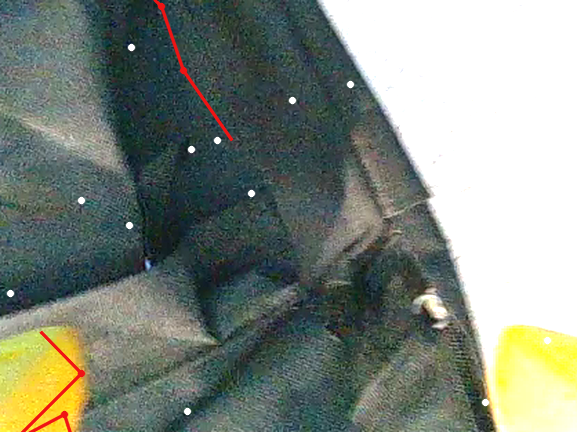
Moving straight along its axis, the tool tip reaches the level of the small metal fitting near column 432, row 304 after 9cm.
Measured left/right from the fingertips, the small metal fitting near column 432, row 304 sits 5cm to the right.
